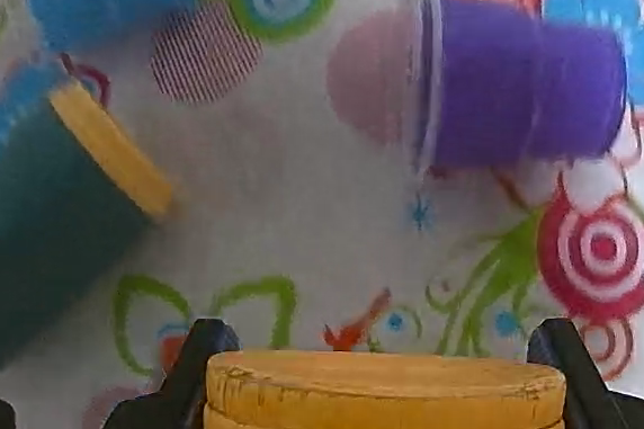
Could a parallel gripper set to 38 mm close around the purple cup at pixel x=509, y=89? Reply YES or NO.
NO

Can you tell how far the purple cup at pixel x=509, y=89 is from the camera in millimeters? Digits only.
236

